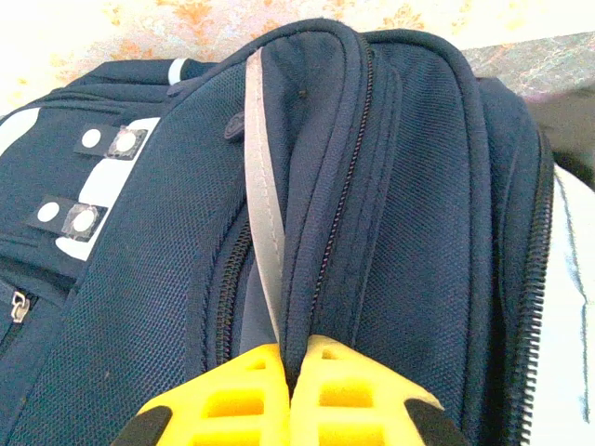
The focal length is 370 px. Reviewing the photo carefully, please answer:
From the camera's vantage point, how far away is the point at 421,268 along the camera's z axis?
10.1cm

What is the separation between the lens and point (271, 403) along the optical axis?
0.207 feet

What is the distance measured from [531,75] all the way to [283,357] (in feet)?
1.592

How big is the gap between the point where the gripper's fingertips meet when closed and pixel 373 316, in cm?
2.3

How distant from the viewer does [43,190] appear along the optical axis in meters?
0.245

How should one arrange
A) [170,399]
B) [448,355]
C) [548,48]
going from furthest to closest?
[548,48]
[448,355]
[170,399]

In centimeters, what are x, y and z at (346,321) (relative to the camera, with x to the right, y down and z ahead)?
(1.4, 2.6, 9.7)

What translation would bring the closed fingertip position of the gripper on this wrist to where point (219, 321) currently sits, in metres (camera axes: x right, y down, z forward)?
(-0.025, -0.002, 0.026)

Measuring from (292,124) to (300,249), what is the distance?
0.172ft

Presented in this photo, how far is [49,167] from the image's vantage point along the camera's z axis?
10.03 inches

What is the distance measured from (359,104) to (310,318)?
62mm

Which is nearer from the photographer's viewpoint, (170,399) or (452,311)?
(170,399)

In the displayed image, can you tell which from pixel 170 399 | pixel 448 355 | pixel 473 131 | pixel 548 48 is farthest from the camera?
pixel 548 48

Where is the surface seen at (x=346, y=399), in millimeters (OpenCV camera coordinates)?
(11, 35, 72)

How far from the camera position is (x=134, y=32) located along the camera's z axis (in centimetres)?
35.0

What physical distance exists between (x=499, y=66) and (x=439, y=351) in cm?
45.2

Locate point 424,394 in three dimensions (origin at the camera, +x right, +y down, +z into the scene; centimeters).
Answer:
(2.3, 3.0, 6.4)

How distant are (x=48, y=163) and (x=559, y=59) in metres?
0.543

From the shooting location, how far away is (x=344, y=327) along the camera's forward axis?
9.6cm

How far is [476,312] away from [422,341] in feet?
0.052

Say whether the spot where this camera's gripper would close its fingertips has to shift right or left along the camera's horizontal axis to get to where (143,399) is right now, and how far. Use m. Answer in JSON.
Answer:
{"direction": "left", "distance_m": 0.051}

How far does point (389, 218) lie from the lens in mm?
110

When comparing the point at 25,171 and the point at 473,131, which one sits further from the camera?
the point at 25,171

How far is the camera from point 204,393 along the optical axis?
0.067 metres

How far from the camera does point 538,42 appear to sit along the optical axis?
1.459 feet

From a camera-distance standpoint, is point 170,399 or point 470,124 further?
point 470,124

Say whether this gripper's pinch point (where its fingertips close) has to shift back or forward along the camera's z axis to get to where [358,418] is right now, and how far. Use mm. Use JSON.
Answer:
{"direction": "back", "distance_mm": 35}
